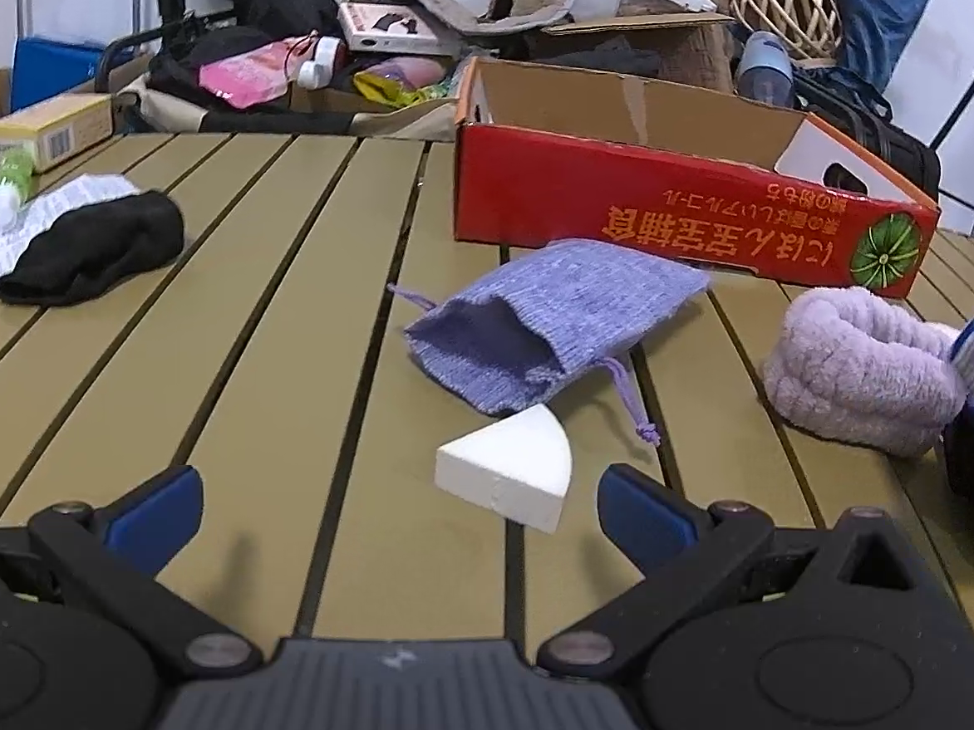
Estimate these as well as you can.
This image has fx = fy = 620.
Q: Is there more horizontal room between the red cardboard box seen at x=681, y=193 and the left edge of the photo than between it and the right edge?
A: yes
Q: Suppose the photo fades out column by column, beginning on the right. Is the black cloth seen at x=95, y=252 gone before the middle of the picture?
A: no
